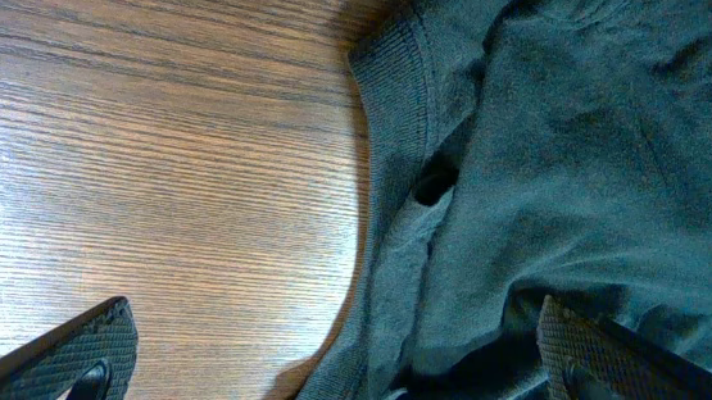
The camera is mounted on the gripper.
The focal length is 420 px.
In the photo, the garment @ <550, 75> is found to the right of the gripper.
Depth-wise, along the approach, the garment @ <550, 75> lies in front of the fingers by 7.6 centimetres.
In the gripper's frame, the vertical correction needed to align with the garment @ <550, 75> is 3.8 centimetres up.
